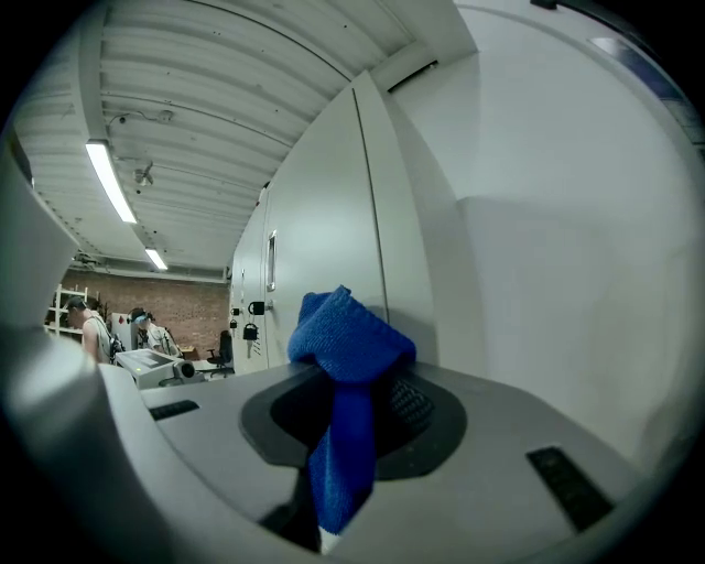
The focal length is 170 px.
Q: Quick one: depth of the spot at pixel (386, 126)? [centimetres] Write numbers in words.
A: Twelve centimetres
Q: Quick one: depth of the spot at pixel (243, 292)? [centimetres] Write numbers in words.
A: Forty-five centimetres
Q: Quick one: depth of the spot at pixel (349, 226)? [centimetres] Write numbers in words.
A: Fourteen centimetres
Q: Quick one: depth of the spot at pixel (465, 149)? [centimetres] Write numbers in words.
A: Forty-three centimetres
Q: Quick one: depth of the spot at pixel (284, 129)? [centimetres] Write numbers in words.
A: One hundred two centimetres
